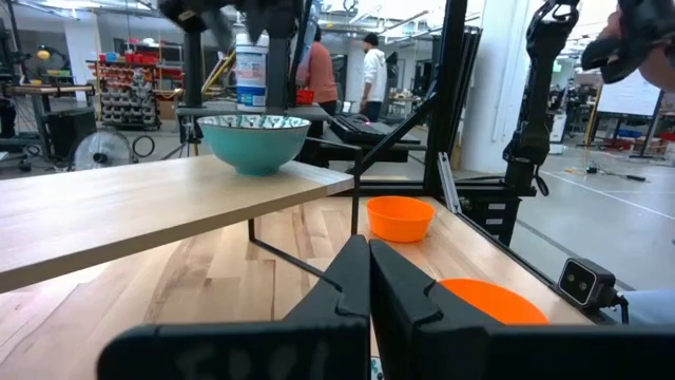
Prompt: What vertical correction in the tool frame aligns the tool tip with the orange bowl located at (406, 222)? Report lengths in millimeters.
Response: The gripper should go 169 mm down.

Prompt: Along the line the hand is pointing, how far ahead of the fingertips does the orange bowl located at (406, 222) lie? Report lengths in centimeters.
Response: 39.1 cm along the approach axis.

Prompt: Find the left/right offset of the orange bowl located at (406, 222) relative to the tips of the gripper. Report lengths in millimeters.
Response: That's 92 mm to the right.

